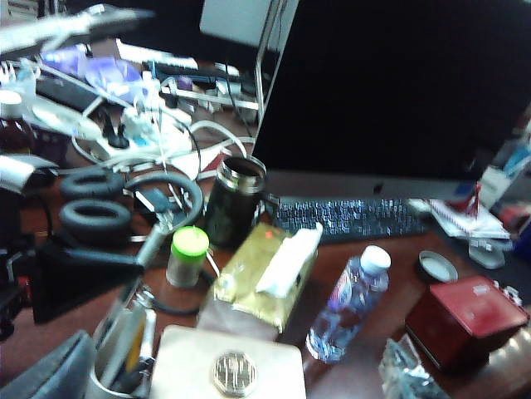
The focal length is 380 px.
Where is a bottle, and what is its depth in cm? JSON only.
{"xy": [349, 303], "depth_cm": 48.0}
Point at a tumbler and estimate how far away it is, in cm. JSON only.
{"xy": [234, 200], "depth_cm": 60.2}
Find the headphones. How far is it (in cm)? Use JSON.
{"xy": [94, 204], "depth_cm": 58.9}
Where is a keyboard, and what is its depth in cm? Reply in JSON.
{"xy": [349, 217], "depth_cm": 87.4}
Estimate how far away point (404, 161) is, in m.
0.80
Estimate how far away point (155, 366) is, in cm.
36.3
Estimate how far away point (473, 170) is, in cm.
92.2
